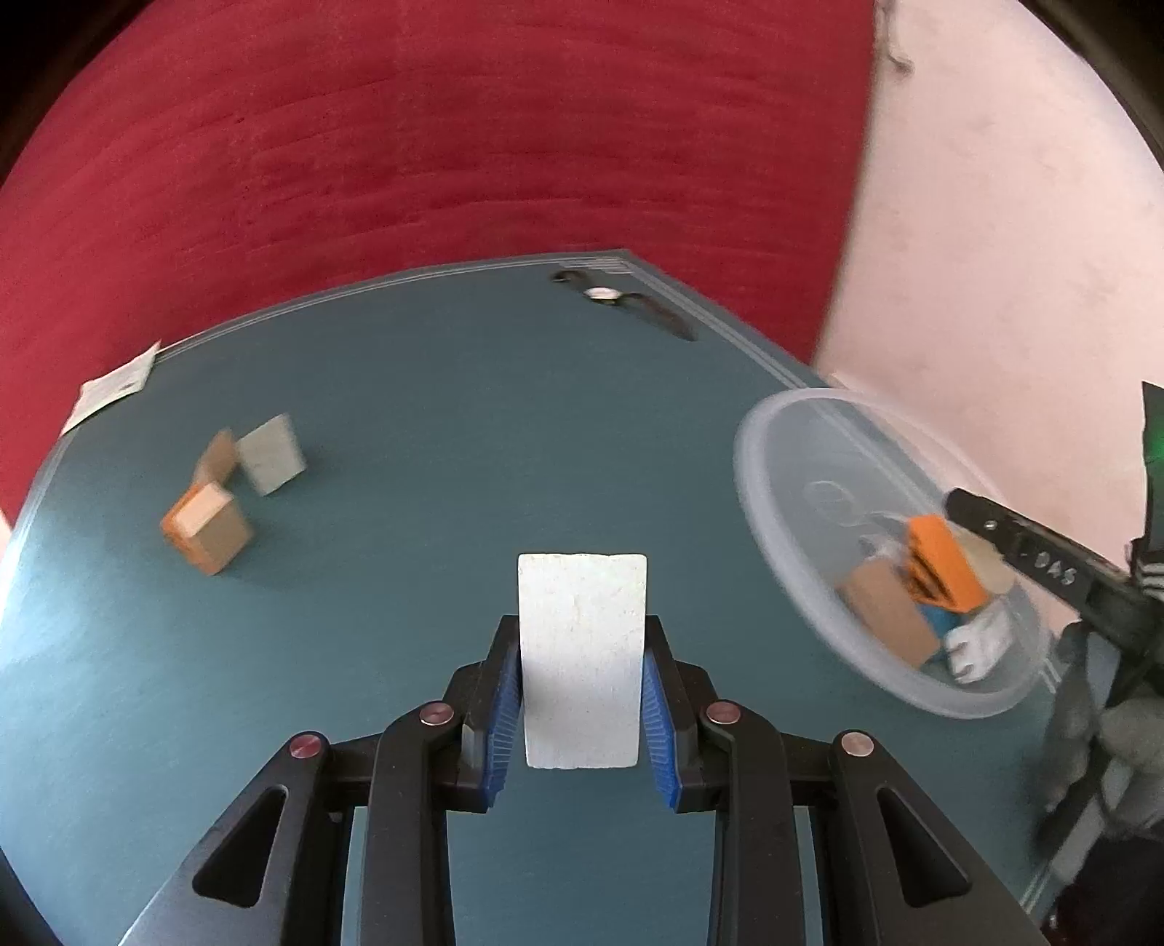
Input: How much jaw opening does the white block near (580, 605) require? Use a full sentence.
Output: A grasp on the white block near (580, 605) requires a jaw opening of about 2.9 centimetres.
